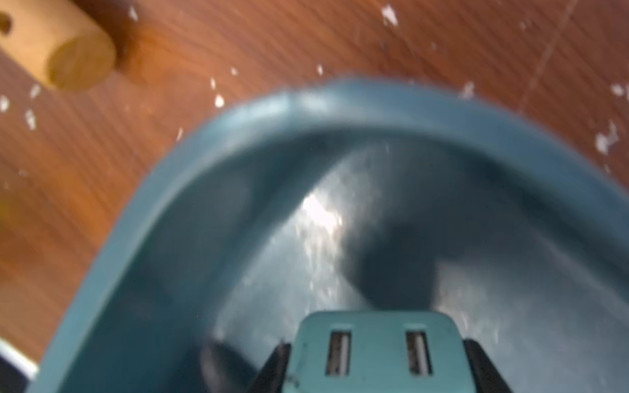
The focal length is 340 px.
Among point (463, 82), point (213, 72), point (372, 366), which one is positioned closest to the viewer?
point (372, 366)

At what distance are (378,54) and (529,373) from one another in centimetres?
12.1

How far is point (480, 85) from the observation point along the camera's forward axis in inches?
3.78

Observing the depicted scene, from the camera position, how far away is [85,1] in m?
0.122

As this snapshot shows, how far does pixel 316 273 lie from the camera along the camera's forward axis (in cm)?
13.1

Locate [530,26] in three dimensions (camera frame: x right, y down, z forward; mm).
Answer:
(62, -45, 87)

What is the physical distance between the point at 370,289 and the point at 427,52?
0.080 metres

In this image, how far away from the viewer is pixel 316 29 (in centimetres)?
10.4

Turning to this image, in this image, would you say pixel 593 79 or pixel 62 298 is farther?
pixel 62 298

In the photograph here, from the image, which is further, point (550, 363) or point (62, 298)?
point (62, 298)

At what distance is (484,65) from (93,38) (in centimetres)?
11.7

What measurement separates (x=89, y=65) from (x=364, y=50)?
0.086m

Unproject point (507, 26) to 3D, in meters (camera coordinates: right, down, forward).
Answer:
(0.056, -0.046, 0.089)

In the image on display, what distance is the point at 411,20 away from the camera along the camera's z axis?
96mm

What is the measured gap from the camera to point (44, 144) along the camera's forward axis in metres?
0.144

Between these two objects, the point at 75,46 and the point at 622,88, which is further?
the point at 75,46

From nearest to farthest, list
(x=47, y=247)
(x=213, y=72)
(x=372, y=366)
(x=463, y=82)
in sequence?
(x=372, y=366) < (x=463, y=82) < (x=213, y=72) < (x=47, y=247)

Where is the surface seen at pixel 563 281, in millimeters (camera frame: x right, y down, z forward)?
(85, 27, 109)

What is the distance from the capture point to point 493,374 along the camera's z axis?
7.7cm

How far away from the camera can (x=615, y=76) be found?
0.279 feet

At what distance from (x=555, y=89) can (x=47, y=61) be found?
5.70 inches

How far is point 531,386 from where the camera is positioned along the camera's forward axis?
4.86 inches
